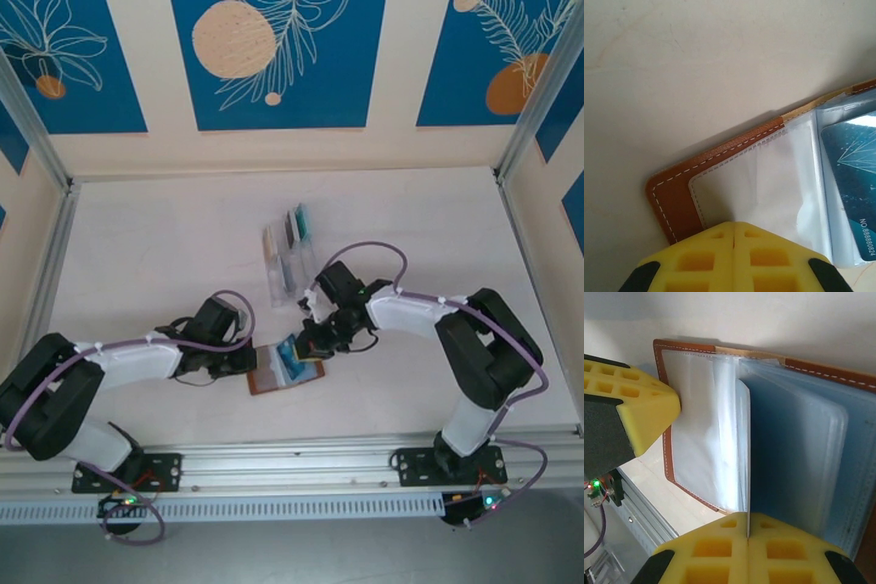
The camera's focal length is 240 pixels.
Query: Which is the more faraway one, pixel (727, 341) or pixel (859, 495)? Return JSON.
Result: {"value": "pixel (727, 341)"}
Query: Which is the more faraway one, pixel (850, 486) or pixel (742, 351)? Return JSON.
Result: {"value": "pixel (742, 351)"}
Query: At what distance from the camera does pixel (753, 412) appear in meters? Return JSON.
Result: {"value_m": 0.100}
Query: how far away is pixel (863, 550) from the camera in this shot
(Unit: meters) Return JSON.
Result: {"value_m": 0.089}
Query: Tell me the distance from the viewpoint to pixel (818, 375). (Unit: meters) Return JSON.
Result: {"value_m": 0.083}
